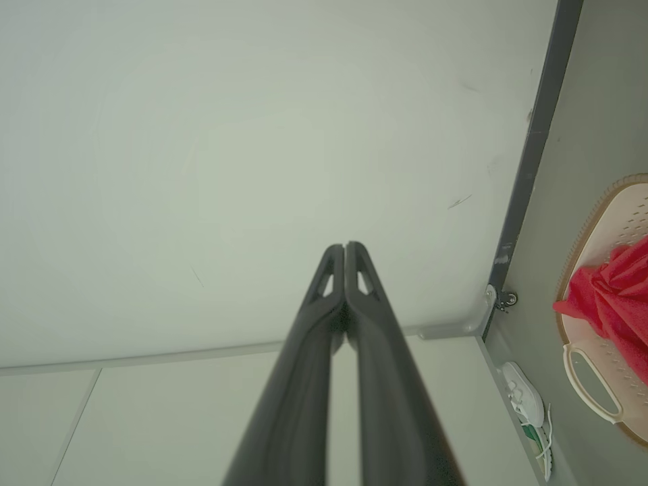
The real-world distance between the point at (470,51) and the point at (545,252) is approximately 46.4 centimetres.
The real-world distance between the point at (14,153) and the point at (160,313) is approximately 49.2 centimetres.
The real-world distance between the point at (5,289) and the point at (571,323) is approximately 123.0 centimetres.
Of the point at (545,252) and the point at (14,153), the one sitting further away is the point at (545,252).
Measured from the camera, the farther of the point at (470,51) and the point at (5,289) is the point at (5,289).
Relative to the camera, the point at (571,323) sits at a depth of 48.2 centimetres.
